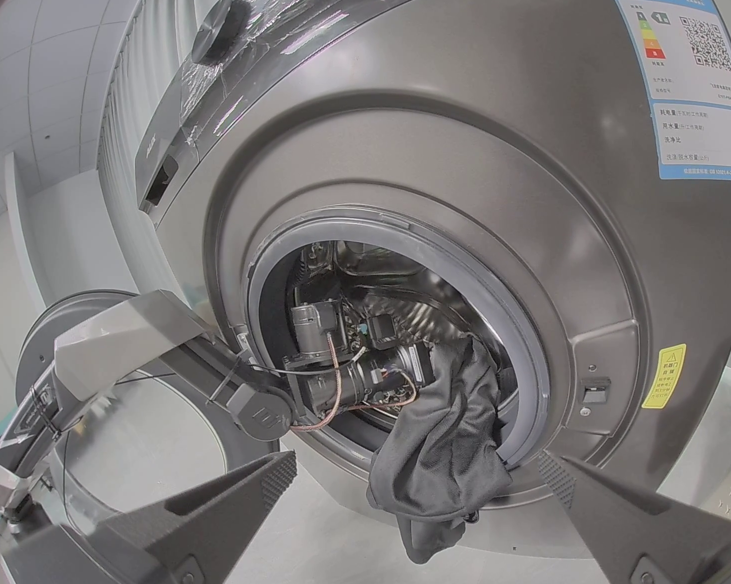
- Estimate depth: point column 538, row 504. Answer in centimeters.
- Estimated at 18.9 centimeters.
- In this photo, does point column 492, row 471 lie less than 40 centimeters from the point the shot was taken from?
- Yes.
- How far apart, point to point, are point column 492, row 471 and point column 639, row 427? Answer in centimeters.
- About 13.8 centimeters, straight-line.
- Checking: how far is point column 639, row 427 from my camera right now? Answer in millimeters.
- 105 millimeters.
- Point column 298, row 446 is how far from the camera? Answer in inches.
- Point column 298, row 446 sits about 16.1 inches away.
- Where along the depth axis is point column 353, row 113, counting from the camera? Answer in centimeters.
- It's 13.7 centimeters away.
